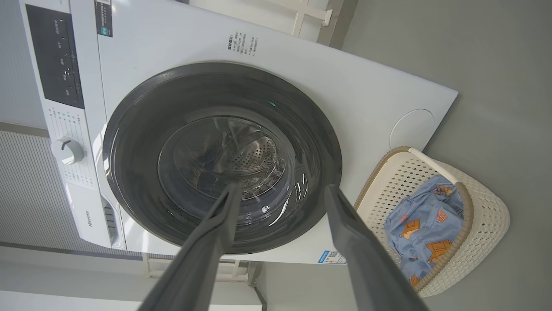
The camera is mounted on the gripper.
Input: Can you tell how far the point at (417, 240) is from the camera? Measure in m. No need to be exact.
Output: I'd say 0.38 m.
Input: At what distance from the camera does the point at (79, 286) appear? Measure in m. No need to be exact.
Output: It's about 1.45 m away.
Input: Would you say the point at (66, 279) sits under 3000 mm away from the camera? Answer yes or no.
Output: yes
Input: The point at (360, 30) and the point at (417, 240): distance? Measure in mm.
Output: Roughly 828 mm.
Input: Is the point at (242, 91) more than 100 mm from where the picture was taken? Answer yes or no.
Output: yes
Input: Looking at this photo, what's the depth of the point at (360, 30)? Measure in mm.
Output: 863 mm, roughly.
